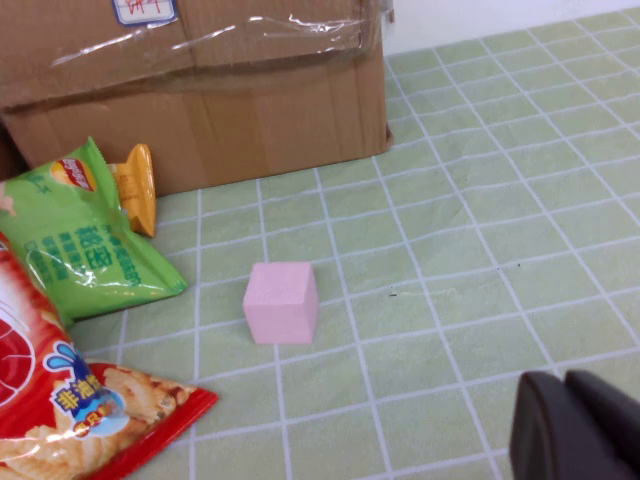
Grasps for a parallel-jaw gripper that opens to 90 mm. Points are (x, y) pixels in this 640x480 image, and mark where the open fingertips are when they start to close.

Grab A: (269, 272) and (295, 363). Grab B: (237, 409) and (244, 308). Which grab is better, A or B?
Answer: A

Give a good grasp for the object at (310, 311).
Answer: [[238, 313], [332, 314]]

